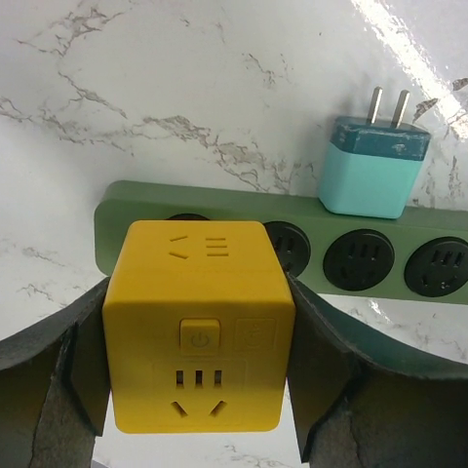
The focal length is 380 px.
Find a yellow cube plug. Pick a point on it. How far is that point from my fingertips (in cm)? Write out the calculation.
Where the fingertips would meet: at (201, 283), depth: about 14.9 cm
Yellow cube plug: at (198, 309), depth: about 11.1 cm
Ahead = object depth - fingertip depth = 11.1 - 14.9 = -3.8 cm
Right of the fingertips: about 0.0 cm
Down from the fingertips: about 0.3 cm
Straight-line distance = sqrt(ahead^2 + right^2 + down^2) = sqrt((-3.8)^2 + 0.0^2 + 0.3^2) = 3.8 cm
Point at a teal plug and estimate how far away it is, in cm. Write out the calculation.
Location: (373, 158)
Opposite edges: (330, 141), (421, 165)
Size in the image = sqrt((421 - 330)^2 + (165 - 141)^2) = 94 px
True size: about 4.3 cm
Depth = focal length * true size / size in the image = 380 * 4.3 / 94 = 17.4 cm
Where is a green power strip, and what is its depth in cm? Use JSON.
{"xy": [129, 202], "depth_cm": 18.7}
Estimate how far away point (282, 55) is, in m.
0.18
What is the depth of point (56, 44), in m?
0.18
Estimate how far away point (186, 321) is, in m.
0.11
